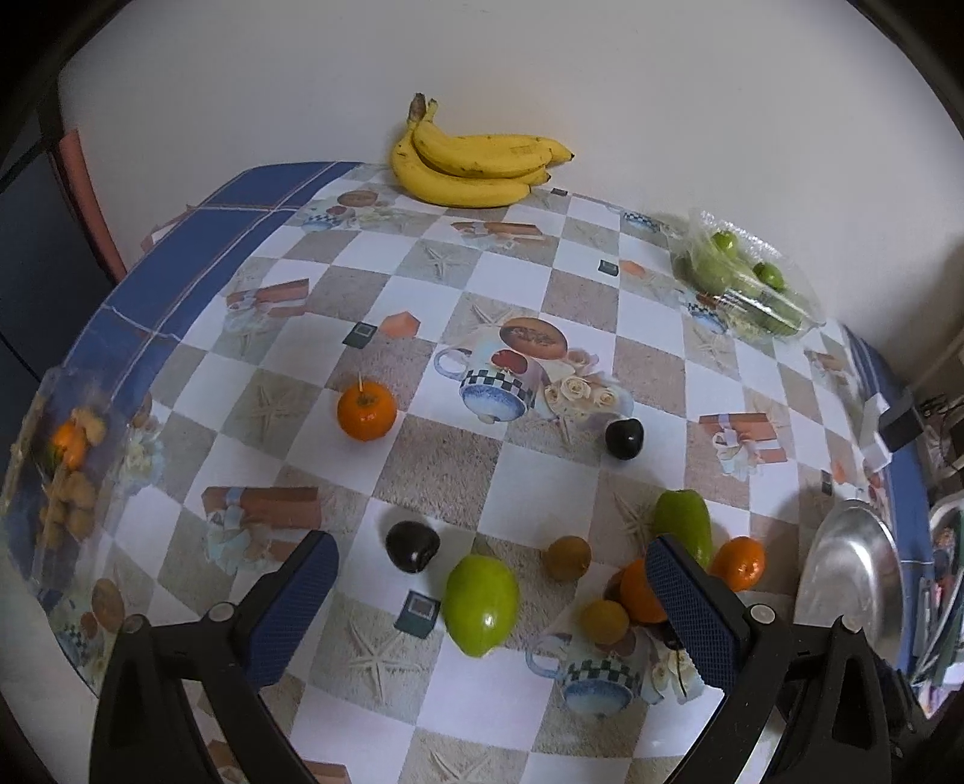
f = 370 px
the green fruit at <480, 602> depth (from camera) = 6.3in
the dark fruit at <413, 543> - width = 1.0in
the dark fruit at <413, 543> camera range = 7.2in
